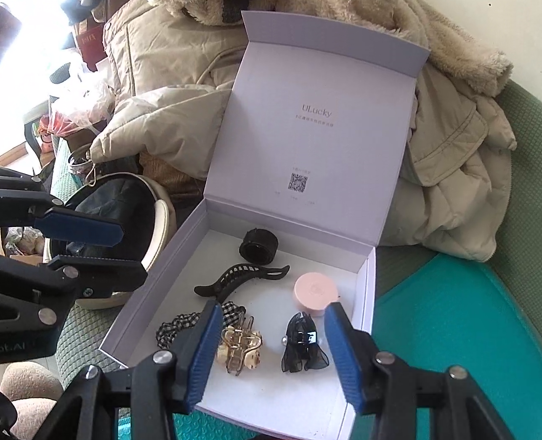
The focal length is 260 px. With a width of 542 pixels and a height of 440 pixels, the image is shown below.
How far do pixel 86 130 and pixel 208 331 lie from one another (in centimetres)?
42.3

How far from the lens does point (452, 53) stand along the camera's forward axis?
285 mm

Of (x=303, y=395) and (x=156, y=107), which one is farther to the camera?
(x=156, y=107)

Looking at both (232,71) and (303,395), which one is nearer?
(303,395)

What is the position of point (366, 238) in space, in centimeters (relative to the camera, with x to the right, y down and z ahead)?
(11.3, 2.1, 29.0)

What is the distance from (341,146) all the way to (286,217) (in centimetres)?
10.7

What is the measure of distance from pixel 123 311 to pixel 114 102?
36.2cm

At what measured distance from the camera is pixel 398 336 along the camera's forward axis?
26.4 centimetres

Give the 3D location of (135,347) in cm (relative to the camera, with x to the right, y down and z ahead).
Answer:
(-14.4, 13.3, 22.1)

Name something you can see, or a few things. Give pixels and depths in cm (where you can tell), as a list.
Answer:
- pink round tin (315, 292): 27.5 cm
- black bow clip (301, 346): 22.8 cm
- teal mat (463, 327): 27.1 cm
- gold clip (239, 347): 21.7 cm
- black band (259, 245)
- white gift box (139, 306): 22.6 cm

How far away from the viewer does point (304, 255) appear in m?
0.330

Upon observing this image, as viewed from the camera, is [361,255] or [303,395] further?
[361,255]

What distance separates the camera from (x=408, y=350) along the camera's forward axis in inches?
9.86

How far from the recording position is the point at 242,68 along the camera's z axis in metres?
0.297

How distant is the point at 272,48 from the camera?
287 mm

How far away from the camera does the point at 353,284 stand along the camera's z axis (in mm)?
311

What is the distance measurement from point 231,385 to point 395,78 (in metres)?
0.397

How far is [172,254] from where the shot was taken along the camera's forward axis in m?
0.274
